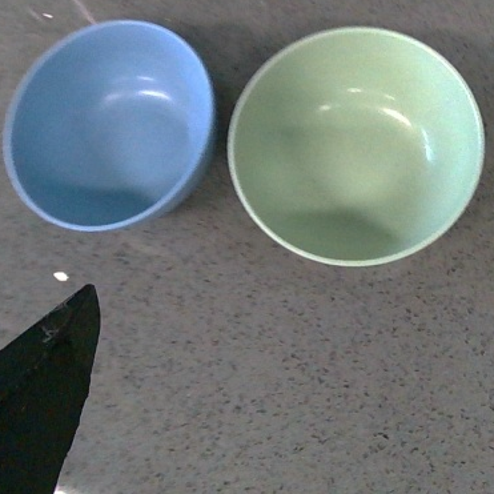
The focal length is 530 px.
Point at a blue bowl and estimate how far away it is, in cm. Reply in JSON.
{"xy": [108, 123], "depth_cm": 36.0}
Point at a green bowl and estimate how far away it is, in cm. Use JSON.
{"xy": [356, 144], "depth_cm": 32.8}
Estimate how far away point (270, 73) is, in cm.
29.9
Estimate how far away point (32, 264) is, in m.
0.357
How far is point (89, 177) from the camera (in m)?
0.346
